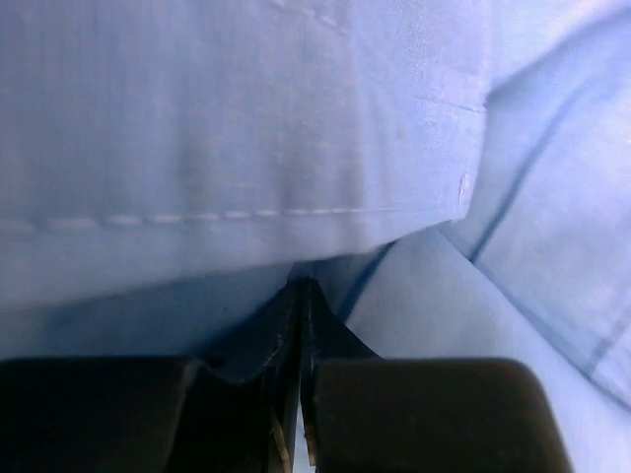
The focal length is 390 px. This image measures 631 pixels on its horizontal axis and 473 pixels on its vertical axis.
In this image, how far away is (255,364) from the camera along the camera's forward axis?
0.242 ft

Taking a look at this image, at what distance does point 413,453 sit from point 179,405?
1.9cm

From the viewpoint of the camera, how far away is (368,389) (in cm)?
3.2

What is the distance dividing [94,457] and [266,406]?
2.1 cm

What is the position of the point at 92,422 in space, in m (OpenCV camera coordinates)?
(-0.018, 0.015, 0.031)

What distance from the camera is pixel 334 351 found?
8.1 cm

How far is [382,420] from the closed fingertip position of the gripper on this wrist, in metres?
0.119

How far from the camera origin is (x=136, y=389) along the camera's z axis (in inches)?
1.28

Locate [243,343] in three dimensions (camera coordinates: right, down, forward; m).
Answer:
(-0.017, 0.023, 0.087)

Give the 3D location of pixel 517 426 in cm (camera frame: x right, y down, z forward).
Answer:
(1.6, 1.5, 3.0)

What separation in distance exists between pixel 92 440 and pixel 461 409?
0.096 ft

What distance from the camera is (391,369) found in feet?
0.110

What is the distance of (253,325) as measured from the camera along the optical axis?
98mm

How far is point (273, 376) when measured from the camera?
0.201ft

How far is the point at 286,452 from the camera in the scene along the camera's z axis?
0.074 m

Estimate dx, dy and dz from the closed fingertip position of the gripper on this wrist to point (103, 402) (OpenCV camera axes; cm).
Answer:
(-1.2, -0.6, -11.7)

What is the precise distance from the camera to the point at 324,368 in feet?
0.111
